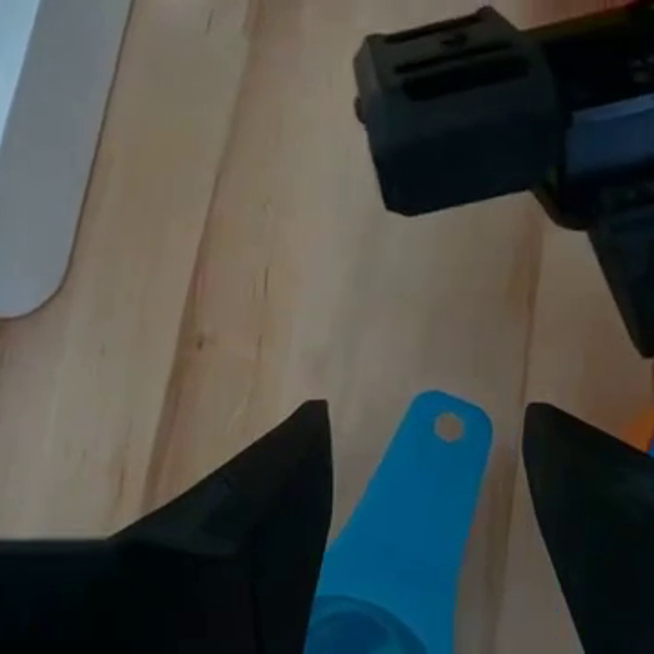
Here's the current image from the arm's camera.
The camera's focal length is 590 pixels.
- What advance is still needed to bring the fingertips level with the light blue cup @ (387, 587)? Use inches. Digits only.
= 1.6
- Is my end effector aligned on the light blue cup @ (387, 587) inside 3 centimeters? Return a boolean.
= false
